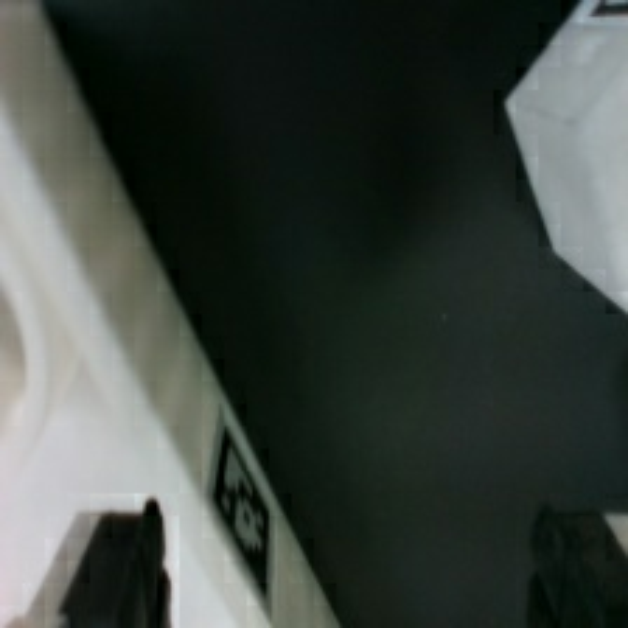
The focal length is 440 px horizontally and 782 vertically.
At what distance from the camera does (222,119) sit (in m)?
0.112

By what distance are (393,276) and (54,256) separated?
8.2 cm

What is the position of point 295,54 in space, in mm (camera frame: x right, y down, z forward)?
(-6, -36, 111)

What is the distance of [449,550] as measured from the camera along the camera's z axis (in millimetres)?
143

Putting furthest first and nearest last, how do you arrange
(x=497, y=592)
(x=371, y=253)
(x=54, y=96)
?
1. (x=497, y=592)
2. (x=371, y=253)
3. (x=54, y=96)

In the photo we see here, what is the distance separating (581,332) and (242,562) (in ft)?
0.345

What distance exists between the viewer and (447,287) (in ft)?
0.415

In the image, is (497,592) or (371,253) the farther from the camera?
(497,592)

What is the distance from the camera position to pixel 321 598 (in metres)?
0.139

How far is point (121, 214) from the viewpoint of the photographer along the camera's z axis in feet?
0.355

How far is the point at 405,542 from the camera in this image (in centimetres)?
14.1

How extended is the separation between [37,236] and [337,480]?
0.086 metres

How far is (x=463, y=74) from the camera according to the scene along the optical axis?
11.6 cm

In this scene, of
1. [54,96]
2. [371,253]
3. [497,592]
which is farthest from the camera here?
[497,592]

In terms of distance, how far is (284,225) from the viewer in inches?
4.66

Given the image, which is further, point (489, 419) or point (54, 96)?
point (489, 419)

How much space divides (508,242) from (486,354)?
0.020 m

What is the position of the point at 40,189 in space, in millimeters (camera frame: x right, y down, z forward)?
(-53, -13, 84)

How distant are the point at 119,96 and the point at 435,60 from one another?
0.079 m

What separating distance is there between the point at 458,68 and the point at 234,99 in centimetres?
5.8

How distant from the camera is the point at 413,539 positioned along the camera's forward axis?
0.464ft

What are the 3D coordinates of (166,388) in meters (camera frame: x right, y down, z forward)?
(-0.034, 0.010, 0.101)

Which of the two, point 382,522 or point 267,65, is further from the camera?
point 382,522
